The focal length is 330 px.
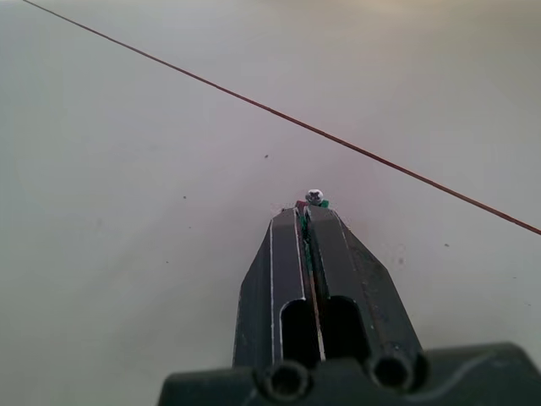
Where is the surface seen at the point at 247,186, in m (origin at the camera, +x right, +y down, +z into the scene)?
(-0.009, -0.006, 0.137)

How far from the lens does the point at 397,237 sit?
12.5 centimetres

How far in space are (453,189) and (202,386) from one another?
0.434 feet

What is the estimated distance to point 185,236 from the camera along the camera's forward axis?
0.12 meters

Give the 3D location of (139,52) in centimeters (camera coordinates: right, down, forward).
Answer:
(-7.6, -8.7, 19.0)

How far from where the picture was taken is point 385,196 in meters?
0.14

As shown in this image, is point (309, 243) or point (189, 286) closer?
point (309, 243)

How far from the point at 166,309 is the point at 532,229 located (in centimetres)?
14.3

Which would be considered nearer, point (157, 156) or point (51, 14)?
point (157, 156)

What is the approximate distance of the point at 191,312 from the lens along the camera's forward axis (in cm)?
10.7

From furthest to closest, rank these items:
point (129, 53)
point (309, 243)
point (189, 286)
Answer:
point (129, 53)
point (189, 286)
point (309, 243)

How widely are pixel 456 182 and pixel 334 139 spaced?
57mm

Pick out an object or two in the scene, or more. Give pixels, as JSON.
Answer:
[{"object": "green circuit board", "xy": [311, 200]}]

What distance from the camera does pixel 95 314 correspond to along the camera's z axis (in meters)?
0.11

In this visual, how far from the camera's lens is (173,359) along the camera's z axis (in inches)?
3.90

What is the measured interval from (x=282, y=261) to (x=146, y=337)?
6.0 centimetres

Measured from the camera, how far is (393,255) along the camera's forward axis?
0.12 m

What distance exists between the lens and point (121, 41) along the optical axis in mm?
195
